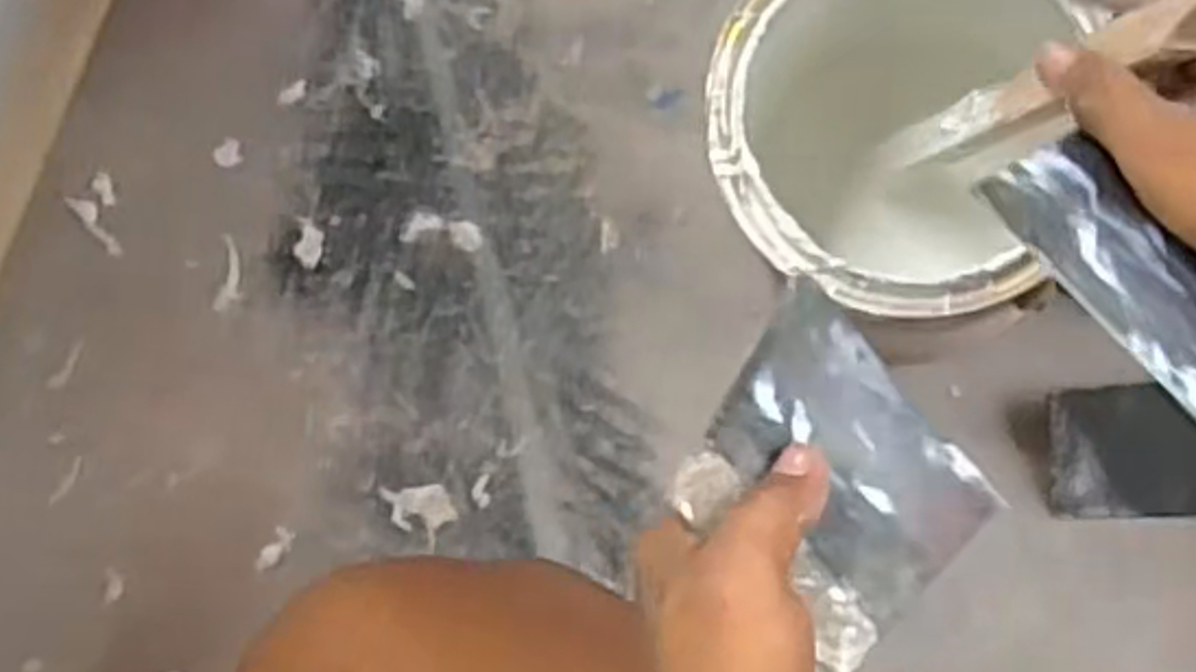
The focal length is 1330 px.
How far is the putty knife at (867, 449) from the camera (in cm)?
43.7
